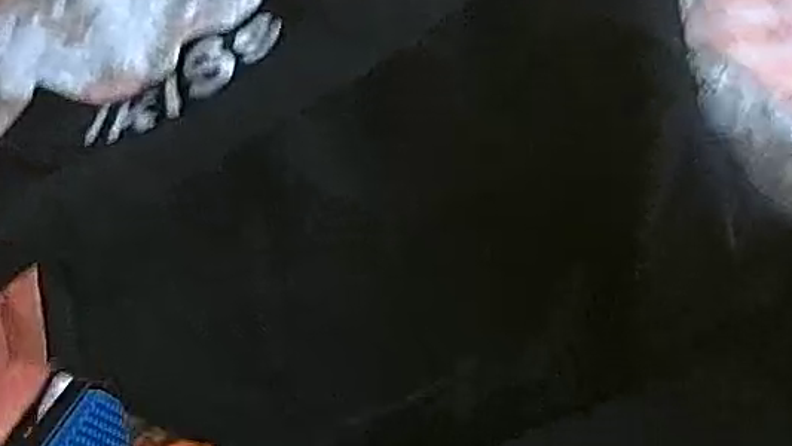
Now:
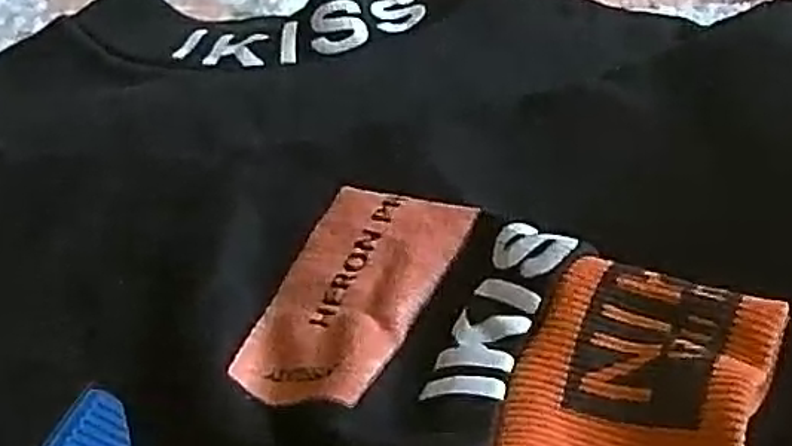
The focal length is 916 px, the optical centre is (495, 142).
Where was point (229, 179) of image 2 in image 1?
[133, 228]
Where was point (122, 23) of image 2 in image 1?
[42, 126]
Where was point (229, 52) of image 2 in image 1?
[128, 122]
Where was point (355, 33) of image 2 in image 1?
[222, 69]
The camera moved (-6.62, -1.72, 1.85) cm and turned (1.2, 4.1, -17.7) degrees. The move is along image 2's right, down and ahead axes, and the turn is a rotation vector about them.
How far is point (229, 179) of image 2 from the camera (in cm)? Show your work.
In image 1: (133, 228)
Lens distortion: too large to triangulate
Depth by eye ~ 25.6 cm
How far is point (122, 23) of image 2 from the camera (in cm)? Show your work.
In image 1: (42, 126)
Lens distortion: too large to triangulate
Depth by eye ~ 32.5 cm
